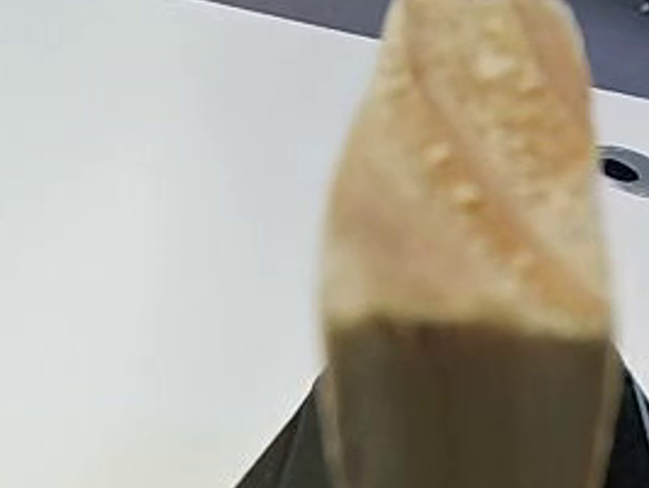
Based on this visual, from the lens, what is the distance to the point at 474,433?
2.01 inches

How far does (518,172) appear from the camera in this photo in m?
0.057

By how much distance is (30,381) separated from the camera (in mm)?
208

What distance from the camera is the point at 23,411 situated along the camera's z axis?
0.200m

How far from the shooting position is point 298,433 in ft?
0.224
